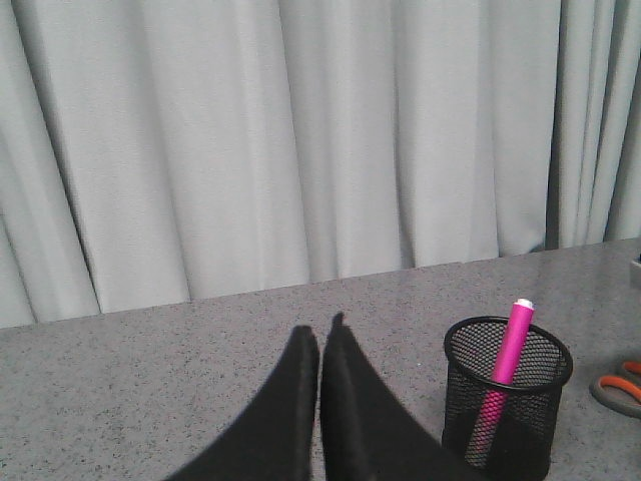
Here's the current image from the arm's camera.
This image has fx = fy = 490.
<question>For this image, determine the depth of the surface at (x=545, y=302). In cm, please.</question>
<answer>61.3cm.</answer>
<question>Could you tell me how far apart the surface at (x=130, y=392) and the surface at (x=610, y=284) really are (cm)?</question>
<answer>59.2cm.</answer>
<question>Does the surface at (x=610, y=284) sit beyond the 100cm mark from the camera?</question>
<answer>Nope.</answer>
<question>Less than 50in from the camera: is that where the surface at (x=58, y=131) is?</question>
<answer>Yep.</answer>
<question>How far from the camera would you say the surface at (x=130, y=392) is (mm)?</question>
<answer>477mm.</answer>
